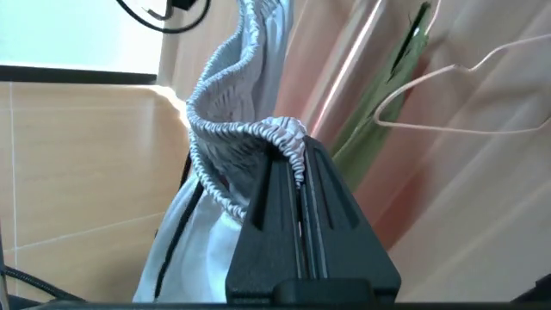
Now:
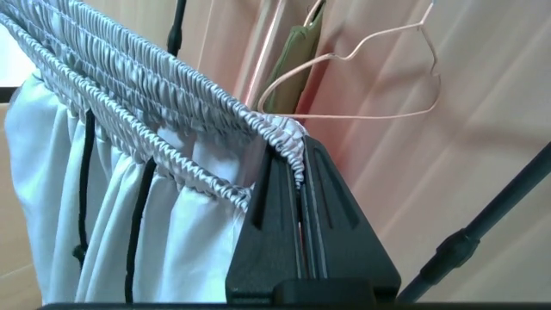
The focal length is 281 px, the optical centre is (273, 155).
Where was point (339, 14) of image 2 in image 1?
[443, 20]
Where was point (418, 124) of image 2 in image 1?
[521, 146]
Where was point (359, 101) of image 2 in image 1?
[451, 113]
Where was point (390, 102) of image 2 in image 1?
[488, 119]
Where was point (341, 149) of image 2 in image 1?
[422, 162]
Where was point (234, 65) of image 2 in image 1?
[321, 65]
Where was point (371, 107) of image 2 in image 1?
[464, 122]
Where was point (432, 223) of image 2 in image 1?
[522, 258]
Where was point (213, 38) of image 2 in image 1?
[305, 38]
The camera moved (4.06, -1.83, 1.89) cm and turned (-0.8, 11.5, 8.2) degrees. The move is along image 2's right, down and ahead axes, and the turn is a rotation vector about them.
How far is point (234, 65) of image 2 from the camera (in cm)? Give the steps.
Match in image 1: (321, 65)
Lens distortion: small
Corrected for the turn = (321, 65) rotated by (0.8, -11.5, -8.2) degrees = (251, 60)
Disparity in x = 251 − 234 = 17 px
Pixels from centre = 251 − 273 = -22 px
Depth = (focal length × move right − pixels from centre × move ahead) ÷ disparity = (281 × 4.06 − (-22) × 1.89) ÷ 17 = (1140.86 − (-41.58)) ÷ 17 = 1182.44 ÷ 17 = 69.6 cm
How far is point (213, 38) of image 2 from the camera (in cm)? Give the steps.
Match in image 1: (305, 38)
Lens distortion: small
Corrected for the turn = (305, 38) rotated by (0.8, -11.5, -8.2) degrees = (231, 34)
Disparity in x = 231 − 213 = 18 px
Pixels from centre = 231 − 273 = -42 px
Depth = (focal length × move right − pixels from centre × move ahead) ÷ disparity = (281 × 4.06 − (-42) × 1.89) ÷ 18 = (1140.86 − (-79.38)) ÷ 18 = 1220.24 ÷ 18 = 67.8 cm
